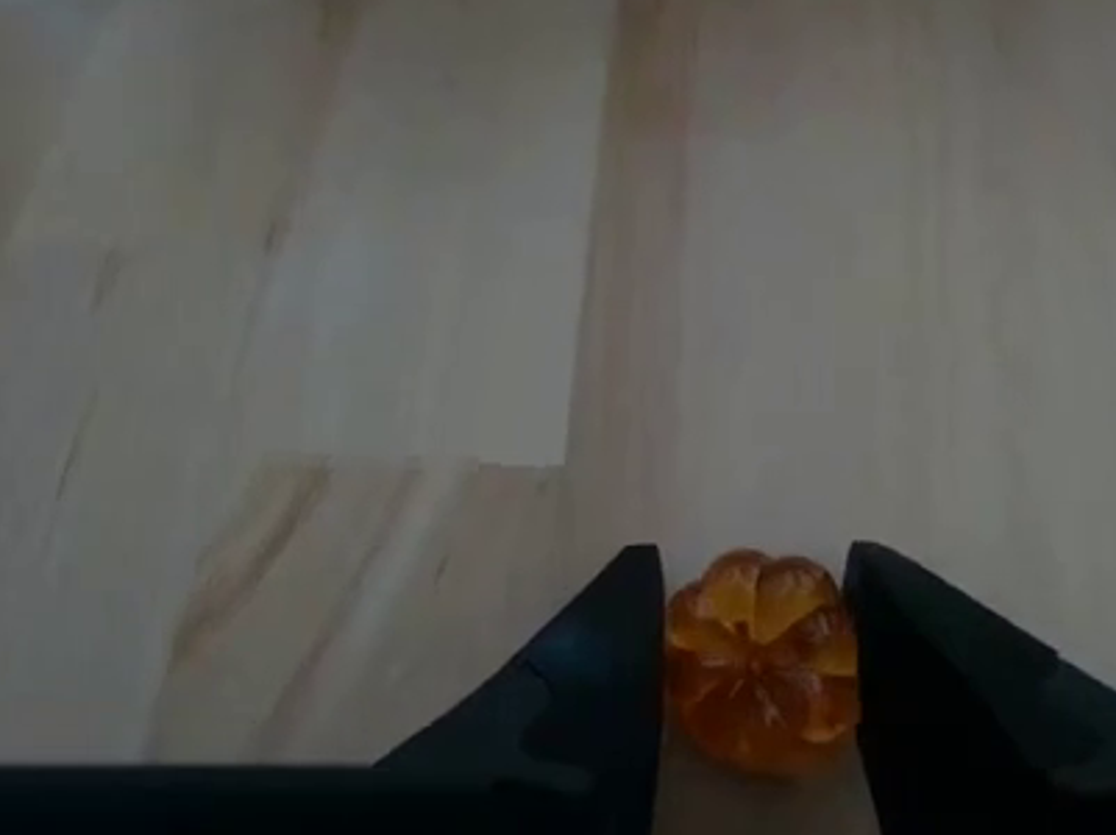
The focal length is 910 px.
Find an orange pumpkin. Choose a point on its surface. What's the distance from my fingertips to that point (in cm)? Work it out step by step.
Where the fingertips would meet: pixel (743, 582), depth ≈ 10.9 cm
Orange pumpkin: pixel (758, 663), depth ≈ 8.8 cm
Ahead = object depth - fingertip depth = 8.8 - 10.9 = -2.1 cm
Right of the fingertips ≈ -0.1 cm
Down from the fingertips ≈ 0.4 cm
Straight-line distance = √(ahead² + right² + down²) = √((-2.1)² + (-0.1)² + 0.4²) = 2.1 cm
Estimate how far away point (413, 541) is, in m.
0.105
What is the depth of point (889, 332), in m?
0.115
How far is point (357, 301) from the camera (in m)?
0.119
